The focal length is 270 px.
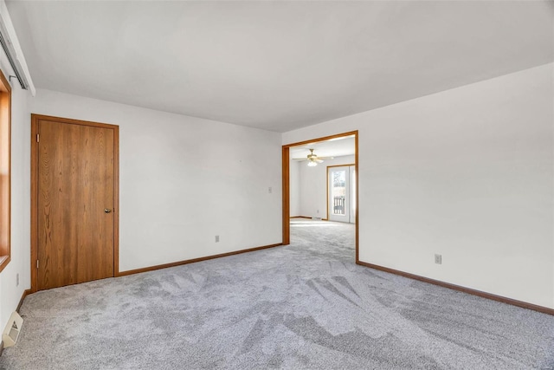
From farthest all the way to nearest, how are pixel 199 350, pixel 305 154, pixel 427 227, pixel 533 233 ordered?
1. pixel 305 154
2. pixel 427 227
3. pixel 533 233
4. pixel 199 350

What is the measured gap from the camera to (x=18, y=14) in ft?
5.95

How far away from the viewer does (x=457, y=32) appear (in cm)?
204

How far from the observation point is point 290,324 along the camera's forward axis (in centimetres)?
237

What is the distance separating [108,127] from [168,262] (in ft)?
7.04

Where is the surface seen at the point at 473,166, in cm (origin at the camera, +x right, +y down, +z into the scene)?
(228, -21, 309)

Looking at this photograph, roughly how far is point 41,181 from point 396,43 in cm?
411

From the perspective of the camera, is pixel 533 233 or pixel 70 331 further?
pixel 533 233

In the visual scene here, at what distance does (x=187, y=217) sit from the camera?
14.3 feet

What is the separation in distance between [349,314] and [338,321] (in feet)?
0.68

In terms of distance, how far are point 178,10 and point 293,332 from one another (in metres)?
2.58

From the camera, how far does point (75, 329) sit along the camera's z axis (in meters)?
2.30

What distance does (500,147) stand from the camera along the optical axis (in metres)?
2.90

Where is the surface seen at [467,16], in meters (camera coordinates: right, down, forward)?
(1.33, -1.18, 1.85)

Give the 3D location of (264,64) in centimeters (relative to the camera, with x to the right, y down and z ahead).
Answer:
(-12, -116, 255)

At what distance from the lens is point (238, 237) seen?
16.4ft

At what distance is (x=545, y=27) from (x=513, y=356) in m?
2.45

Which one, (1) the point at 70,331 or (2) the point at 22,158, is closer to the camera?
(1) the point at 70,331

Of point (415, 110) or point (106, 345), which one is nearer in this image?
point (106, 345)

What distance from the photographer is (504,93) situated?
2863 millimetres

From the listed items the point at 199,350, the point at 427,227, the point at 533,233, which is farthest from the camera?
the point at 427,227

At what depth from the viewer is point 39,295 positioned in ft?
9.92

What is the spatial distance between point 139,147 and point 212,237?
1.87m
